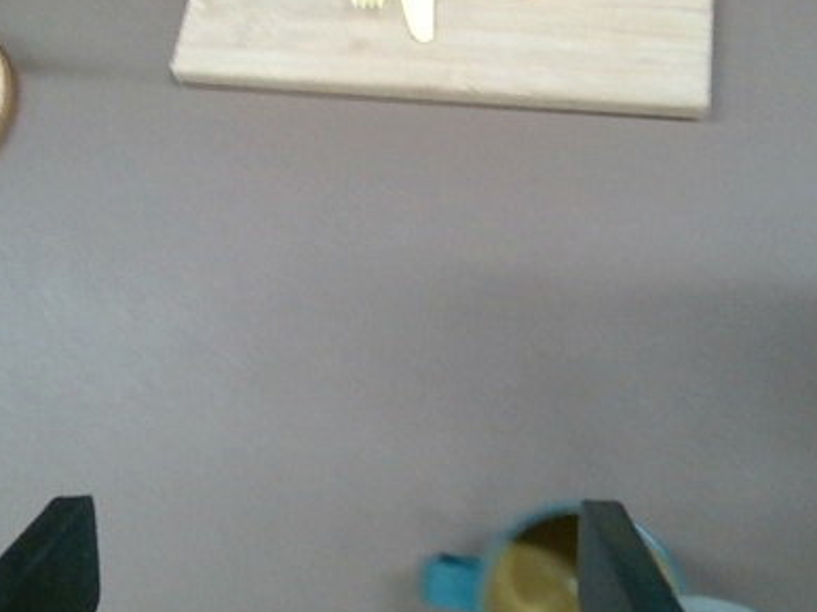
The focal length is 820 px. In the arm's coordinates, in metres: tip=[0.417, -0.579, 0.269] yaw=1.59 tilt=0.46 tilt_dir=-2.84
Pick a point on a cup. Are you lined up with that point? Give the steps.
Cup: pixel (533, 610)
Going straight down, the gripper lands at: (446, 540)
Offset right in the picture ~ 0.041 m
Offset up in the picture ~ -0.031 m
Picture right, in the arm's axes = (cos(yaw), sin(yaw)) = (cos(1.59), sin(1.59)) = (-0.019, 1.000)
Picture up, in the arm's axes = (-sin(yaw), cos(yaw)) = (-1.000, -0.019)
Move = offset right * picture right + offset up * picture up = 0.041 * (-0.019, 1.000) + (-0.031) * (-1.000, -0.019) = (0.030, 0.042) m
Target = tip + move = (0.417, -0.579) + (0.030, 0.042) = (0.447, -0.537) m
Distance to move = sqrt(0.030**2 + 0.042**2) = 0.052 m
Lined up (within 0.02 m)? 0.052 >= 0.02, so no
